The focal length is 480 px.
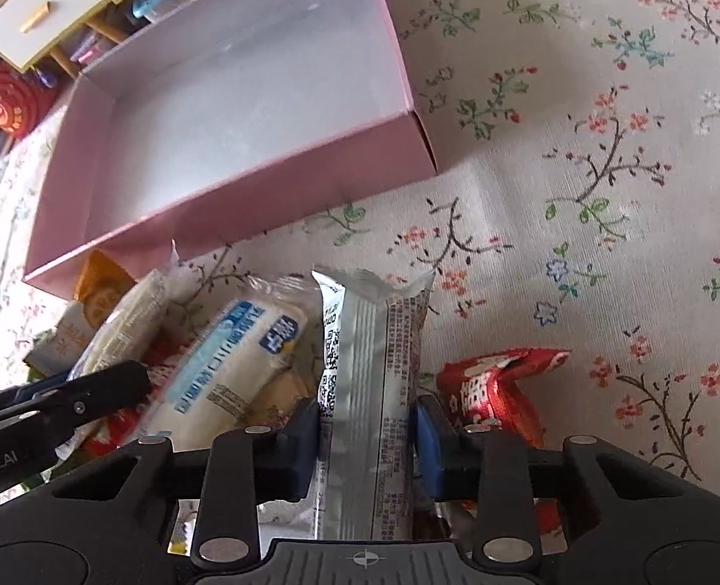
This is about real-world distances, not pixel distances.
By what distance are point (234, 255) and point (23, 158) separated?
37.5 centimetres

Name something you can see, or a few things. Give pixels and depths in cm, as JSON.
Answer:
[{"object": "silver-wrapped snack", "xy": [373, 363], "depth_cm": 12.1}, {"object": "blue-and-white packet", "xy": [231, 363], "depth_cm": 18.5}, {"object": "red packet", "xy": [489, 389], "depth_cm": 14.4}]

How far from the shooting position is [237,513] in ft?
0.21

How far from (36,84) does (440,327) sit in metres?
1.59

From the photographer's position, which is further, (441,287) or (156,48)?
(156,48)

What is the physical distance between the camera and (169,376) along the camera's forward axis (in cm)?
18.9

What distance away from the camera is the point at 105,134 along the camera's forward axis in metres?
0.35

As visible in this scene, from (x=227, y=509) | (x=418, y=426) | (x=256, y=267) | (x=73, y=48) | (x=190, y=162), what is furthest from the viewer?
(x=73, y=48)

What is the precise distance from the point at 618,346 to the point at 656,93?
0.13 meters

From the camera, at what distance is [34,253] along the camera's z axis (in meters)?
0.26

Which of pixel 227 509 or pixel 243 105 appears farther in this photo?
pixel 243 105

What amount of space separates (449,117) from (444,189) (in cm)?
4.3

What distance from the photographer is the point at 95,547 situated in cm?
5.2

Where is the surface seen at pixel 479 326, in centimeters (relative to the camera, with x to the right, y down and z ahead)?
(4.7, 1.3, 18.7)

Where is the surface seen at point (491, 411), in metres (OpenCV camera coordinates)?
(0.040, 0.036, 0.141)

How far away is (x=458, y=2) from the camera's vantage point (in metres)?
0.26

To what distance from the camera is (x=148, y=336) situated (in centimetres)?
20.2

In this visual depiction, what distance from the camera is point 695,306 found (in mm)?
154
